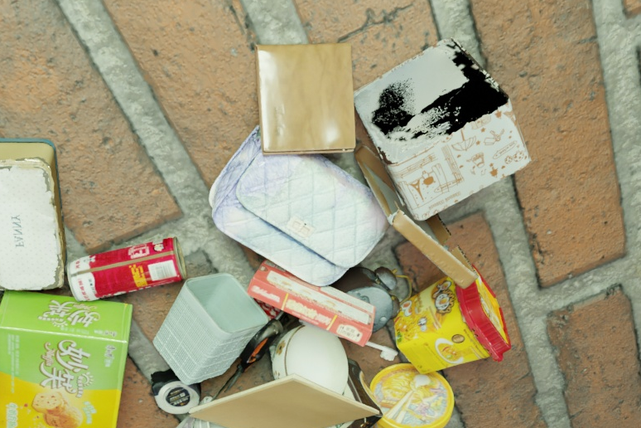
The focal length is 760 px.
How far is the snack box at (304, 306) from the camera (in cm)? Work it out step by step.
Edges: (253, 275), (372, 328)
Physical span ≈ 15.6 cm
Span in the image = √((372 − 253)² + (328 − 275)²) = 130 px
Depth = focal length × physical span / span in the image = 760 × 15.6 / 130 = 91.2 cm
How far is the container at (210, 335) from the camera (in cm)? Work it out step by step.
Edges: (241, 284), (171, 368)
Physical span ≈ 13.7 cm
Span in the image = √((241 − 171)² + (368 − 284)²) = 109 px
Depth = focal length × physical span / span in the image = 760 × 13.7 / 109 = 95.5 cm
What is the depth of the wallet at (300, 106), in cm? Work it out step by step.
Edges: (305, 44), (305, 154)
Physical span ≈ 11.5 cm
Span in the image = 154 − 44 = 110 px
Depth = focal length × physical span / span in the image = 760 × 11.5 / 110 = 79.5 cm
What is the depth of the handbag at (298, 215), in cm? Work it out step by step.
Edges: (224, 166), (370, 252)
Physical span ≈ 19.6 cm
Span in the image = √((370 − 224)² + (252 − 166)²) = 169 px
Depth = focal length × physical span / span in the image = 760 × 19.6 / 169 = 88.1 cm
